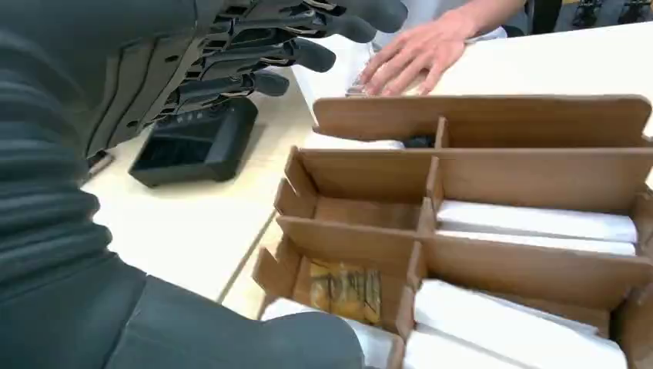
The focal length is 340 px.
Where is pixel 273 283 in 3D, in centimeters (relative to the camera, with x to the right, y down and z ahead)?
(-3.6, 6.8, 23.7)

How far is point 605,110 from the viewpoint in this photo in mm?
162

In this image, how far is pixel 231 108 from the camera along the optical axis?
464 millimetres

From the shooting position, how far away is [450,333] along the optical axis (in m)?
0.180

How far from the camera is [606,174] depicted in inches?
6.42

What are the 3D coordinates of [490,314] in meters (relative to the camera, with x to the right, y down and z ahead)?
(0.086, 0.066, 0.173)

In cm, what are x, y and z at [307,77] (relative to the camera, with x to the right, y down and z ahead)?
(-2.0, -13.2, 40.1)

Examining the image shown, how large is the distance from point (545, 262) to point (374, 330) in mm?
103

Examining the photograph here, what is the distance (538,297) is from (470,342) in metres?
0.047

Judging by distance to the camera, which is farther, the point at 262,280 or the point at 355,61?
the point at 355,61

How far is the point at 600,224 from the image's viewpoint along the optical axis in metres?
0.174

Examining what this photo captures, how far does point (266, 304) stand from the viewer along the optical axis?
235 mm

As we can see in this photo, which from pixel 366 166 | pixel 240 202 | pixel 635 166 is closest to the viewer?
pixel 635 166

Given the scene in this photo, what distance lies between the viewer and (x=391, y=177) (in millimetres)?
223

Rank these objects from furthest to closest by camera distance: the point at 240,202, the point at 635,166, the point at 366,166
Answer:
the point at 240,202 → the point at 366,166 → the point at 635,166

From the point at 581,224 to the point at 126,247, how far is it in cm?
46.3

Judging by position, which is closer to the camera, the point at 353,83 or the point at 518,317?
the point at 518,317

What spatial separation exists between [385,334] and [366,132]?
13.2 centimetres

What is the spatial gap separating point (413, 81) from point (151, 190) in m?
0.412

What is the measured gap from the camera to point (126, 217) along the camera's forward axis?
0.473 m

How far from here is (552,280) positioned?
0.168 m

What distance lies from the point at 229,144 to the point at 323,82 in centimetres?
14.7
